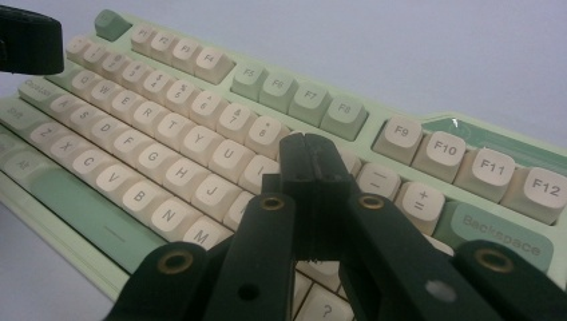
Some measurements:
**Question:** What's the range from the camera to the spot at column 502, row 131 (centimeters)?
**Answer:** Approx. 13.5 centimeters

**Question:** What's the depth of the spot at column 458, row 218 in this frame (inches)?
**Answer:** Approx. 4.4 inches

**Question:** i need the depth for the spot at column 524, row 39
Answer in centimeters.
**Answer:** Approx. 21.4 centimeters

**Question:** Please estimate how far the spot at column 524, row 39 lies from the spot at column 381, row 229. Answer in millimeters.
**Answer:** Approx. 241 millimeters

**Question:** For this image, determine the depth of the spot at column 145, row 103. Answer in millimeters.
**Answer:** Approx. 162 millimeters

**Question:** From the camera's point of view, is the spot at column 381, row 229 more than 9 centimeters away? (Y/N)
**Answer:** N

